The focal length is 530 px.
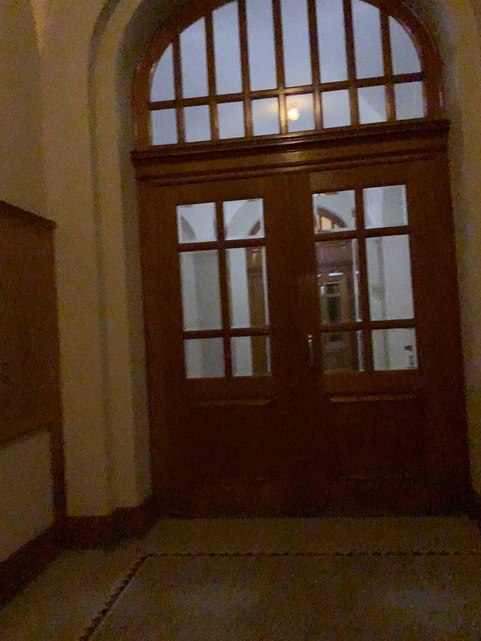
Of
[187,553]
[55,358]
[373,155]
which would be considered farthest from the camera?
[373,155]

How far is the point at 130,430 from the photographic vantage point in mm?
3826

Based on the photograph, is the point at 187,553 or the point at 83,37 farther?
the point at 83,37

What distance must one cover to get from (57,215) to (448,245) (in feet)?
9.20

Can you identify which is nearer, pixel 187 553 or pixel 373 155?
pixel 187 553

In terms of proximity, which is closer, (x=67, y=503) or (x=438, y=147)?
(x=67, y=503)

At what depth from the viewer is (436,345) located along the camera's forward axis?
3.90m

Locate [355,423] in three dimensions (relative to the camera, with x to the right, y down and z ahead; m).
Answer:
(0.87, 0.82, 3.99)

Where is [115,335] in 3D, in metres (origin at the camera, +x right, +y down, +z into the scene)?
(-0.90, 0.16, 3.85)

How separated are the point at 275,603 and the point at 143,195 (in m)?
2.96

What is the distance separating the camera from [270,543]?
353 centimetres

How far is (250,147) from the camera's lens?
409cm

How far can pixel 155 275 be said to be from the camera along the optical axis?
4172 mm

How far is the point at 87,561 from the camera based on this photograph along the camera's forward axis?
341cm

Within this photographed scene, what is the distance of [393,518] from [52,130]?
12.1 ft

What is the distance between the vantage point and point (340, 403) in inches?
158

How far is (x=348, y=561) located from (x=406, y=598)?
517mm

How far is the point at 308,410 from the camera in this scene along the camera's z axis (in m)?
4.03

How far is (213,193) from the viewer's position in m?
4.14

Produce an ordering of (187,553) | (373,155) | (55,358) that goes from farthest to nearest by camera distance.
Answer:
(373,155) > (55,358) > (187,553)

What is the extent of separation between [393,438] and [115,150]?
2.99 m

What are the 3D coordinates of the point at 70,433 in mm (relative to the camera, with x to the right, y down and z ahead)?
(-1152, 815, 3627)

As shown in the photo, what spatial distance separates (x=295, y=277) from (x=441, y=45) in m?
1.88
